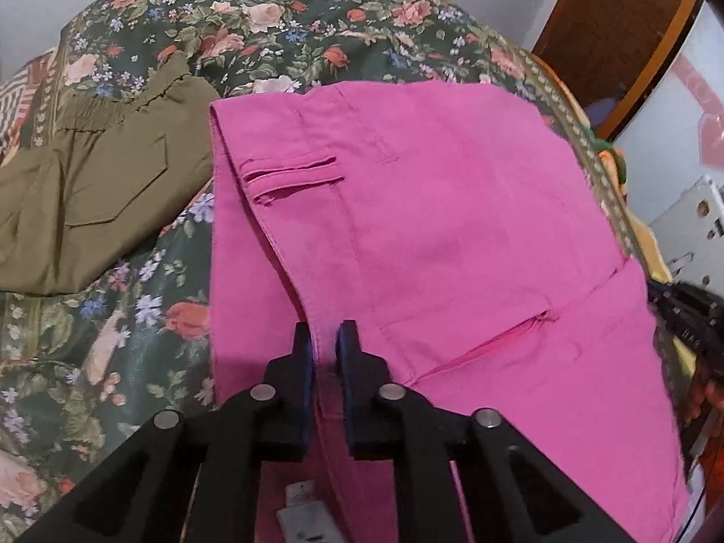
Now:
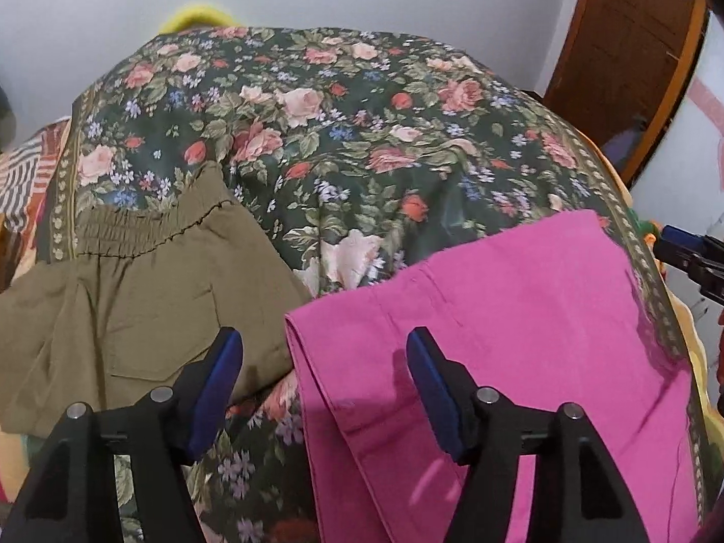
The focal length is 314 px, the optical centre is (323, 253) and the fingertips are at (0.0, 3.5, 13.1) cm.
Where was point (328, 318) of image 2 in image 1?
[243, 107]
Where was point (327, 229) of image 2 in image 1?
[260, 72]
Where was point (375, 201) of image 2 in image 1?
[306, 59]
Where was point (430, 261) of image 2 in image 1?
[342, 84]
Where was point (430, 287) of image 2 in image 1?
[340, 99]
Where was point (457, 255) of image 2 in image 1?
[369, 86]
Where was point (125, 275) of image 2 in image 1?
[94, 146]
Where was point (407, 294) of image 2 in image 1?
[317, 99]
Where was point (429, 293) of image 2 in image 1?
[339, 102]
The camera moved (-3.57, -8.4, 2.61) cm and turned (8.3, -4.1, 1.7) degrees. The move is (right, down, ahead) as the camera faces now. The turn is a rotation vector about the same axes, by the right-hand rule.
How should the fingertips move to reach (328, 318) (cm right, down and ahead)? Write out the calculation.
Match in image 1: (243, 107)
Lens distortion: too large to triangulate
Depth by eye: about 14.1 cm
Right of the camera = (x - centre x) * depth / focal length = (328 - 323) * 14.1 / 314 = 0.2 cm
Down from the camera = (y - centre y) * depth / focal length = (318 - 253) * 14.1 / 314 = 2.9 cm
Offset = (right, down, depth) - fingertips = (0.2, 2.9, 14.1) - (0.0, 3.5, 13.1) = (0.2, -0.6, 1.0) cm
Between the fingers? maybe
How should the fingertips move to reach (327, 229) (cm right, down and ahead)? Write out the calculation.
Match in image 1: (260, 72)
Lens distortion: too large to triangulate
Depth by eye: about 18.7 cm
Right of the camera = (x - centre x) * depth / focal length = (327 - 323) * 18.7 / 314 = 0.2 cm
Down from the camera = (y - centre y) * depth / focal length = (229 - 253) * 18.7 / 314 = -1.4 cm
Offset = (right, down, depth) - fingertips = (0.2, -1.4, 18.7) - (0.0, 3.5, 13.1) = (0.2, -4.9, 5.6) cm
Between the fingers? no
